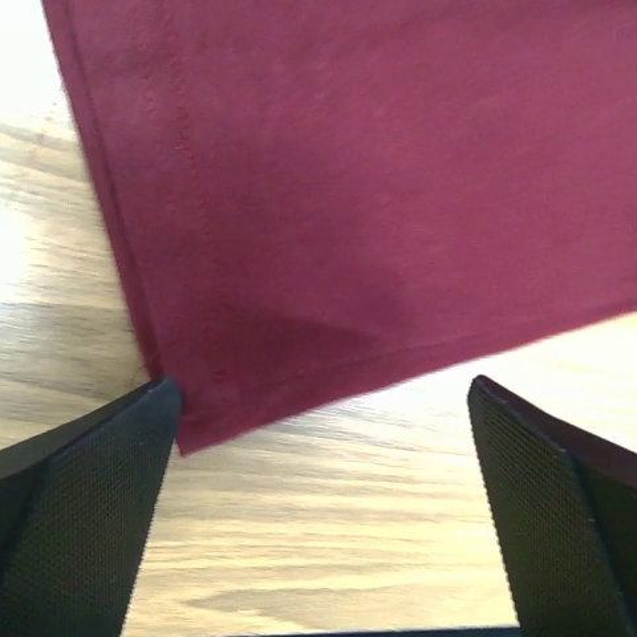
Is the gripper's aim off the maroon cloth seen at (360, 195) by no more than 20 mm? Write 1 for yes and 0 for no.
0
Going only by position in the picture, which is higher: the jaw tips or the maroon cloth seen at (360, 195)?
the maroon cloth seen at (360, 195)
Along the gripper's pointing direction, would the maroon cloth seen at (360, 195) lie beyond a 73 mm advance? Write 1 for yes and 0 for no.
0
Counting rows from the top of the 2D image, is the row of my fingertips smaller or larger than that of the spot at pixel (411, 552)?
smaller
